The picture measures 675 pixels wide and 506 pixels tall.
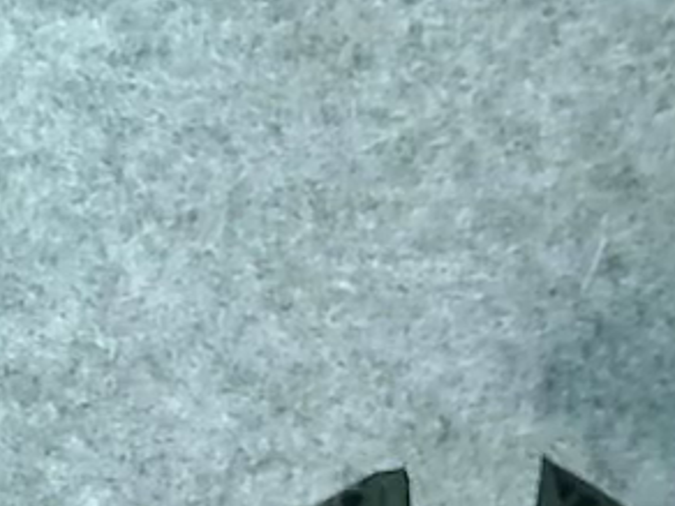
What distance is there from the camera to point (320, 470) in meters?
0.157

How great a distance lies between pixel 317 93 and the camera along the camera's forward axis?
0.151 m

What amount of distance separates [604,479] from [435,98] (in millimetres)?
58

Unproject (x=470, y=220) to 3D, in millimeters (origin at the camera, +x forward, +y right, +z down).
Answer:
(144, 18, -5)

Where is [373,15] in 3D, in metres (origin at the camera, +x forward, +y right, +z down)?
(0.146, 0.005, -0.033)

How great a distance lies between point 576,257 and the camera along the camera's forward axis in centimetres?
13.8

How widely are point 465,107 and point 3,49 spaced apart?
74 mm

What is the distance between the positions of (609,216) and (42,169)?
0.290 ft

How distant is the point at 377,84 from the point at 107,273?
5.3 cm

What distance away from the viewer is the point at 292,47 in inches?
5.97

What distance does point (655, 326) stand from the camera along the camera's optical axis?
0.135 meters

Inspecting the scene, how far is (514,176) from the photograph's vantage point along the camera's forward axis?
141 mm

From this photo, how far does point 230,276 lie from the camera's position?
16.0cm

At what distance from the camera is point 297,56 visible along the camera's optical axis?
0.152m

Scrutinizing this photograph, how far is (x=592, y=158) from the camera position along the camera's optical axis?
0.447 feet

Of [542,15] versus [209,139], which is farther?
[209,139]

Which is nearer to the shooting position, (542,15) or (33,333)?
(542,15)

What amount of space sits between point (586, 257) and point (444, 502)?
4.2 cm

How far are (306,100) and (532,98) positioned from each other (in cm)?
3.3

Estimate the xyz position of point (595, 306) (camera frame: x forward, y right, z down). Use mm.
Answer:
(138, 35, 7)
